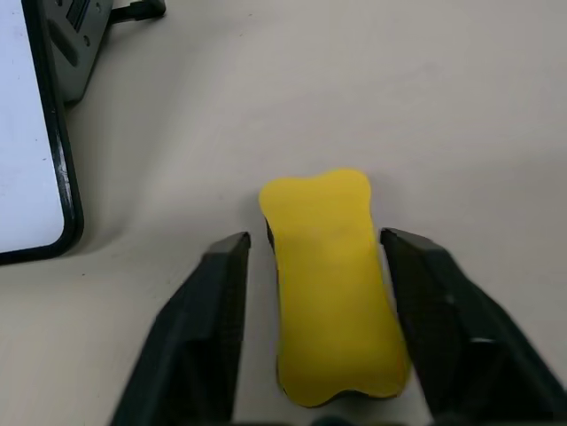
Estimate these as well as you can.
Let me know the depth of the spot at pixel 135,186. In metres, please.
0.140 m
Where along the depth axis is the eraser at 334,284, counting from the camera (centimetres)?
9.8 cm
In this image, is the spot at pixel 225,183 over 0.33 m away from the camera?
Nope
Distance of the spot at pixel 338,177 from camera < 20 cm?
Yep
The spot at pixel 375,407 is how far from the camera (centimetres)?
9.5 cm
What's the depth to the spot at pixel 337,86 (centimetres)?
15.5 cm
